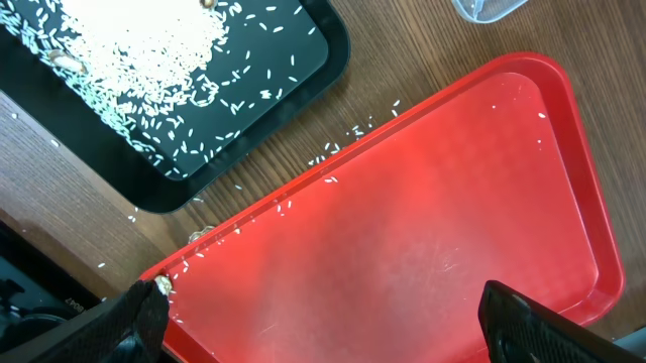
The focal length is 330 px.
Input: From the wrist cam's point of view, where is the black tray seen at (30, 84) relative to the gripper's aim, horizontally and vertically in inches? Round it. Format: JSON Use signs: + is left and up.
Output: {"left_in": 8, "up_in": 1}
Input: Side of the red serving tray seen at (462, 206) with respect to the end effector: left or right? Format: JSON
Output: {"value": "right"}
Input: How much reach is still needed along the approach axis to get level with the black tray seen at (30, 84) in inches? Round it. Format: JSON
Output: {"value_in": 6}
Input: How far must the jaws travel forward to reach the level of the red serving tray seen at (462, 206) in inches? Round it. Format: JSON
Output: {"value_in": 7}
